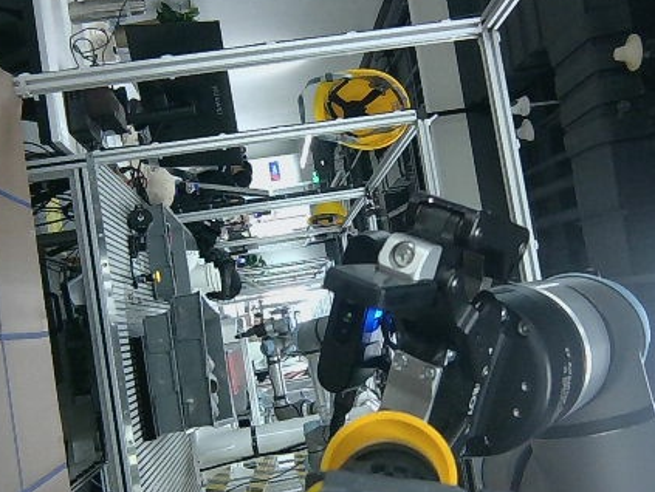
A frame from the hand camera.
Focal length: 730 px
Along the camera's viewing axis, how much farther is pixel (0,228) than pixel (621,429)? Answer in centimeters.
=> about 70.1 centimetres
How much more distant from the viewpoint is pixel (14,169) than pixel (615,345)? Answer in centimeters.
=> about 82.5 centimetres
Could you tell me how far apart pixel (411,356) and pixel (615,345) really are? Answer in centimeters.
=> about 16.8 centimetres
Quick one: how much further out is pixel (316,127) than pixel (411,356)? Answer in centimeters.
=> about 158.1 centimetres
